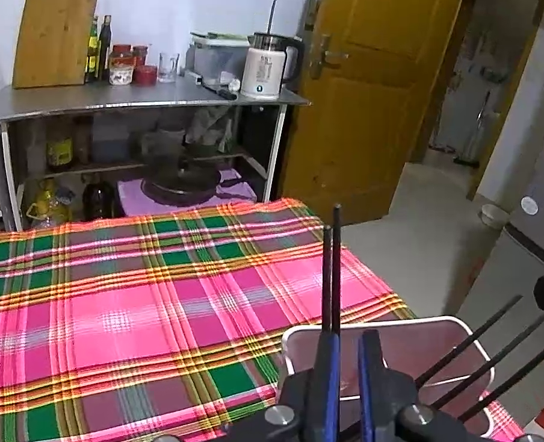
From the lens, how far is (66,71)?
1.192m

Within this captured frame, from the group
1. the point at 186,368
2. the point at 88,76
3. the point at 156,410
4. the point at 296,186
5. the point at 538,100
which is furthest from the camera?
the point at 538,100

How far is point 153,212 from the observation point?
4.262 ft

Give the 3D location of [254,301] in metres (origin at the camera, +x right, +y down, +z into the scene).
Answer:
(-0.022, 0.097, 0.444)

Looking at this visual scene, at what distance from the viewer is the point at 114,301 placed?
40.4 centimetres

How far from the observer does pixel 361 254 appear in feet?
6.023

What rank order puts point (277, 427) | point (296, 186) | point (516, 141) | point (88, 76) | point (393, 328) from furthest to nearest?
1. point (516, 141)
2. point (296, 186)
3. point (88, 76)
4. point (393, 328)
5. point (277, 427)

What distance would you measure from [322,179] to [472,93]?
2.594 m

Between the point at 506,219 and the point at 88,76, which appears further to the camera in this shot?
the point at 506,219

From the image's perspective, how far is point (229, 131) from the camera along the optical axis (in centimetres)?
160.0

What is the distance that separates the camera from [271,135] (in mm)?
1504

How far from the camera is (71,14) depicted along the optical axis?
3.599 feet

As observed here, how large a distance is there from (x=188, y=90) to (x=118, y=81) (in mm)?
284

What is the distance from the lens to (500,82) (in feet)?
10.560

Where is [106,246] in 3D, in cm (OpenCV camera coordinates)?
(-23.8, 3.2, 49.1)

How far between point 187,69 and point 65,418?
1456 millimetres

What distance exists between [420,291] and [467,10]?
8.555 feet

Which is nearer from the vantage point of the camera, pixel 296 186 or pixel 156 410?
pixel 156 410

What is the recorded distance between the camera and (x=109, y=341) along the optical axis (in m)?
0.351

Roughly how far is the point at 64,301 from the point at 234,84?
1.108m

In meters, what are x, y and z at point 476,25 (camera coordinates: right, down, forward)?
(1.829, -1.927, 2.785)

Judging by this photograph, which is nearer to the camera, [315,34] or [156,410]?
[156,410]

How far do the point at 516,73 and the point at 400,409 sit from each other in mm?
3029
